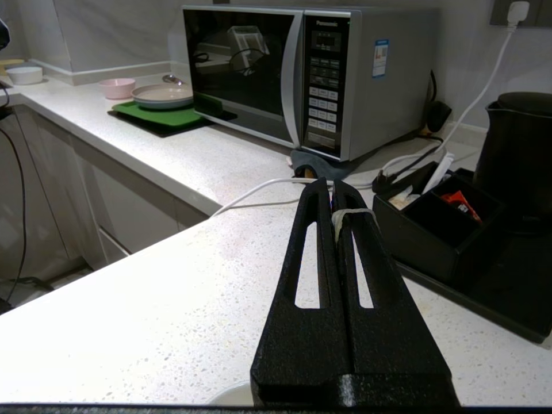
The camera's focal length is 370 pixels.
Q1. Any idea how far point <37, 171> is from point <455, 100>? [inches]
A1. 57.7 in.

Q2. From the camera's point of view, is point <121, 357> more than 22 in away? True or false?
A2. False.

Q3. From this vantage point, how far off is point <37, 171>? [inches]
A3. 58.0 in.

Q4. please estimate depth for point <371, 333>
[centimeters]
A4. 7.5 cm.

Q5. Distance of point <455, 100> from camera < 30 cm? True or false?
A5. False.

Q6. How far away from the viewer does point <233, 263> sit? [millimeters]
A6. 501 mm.

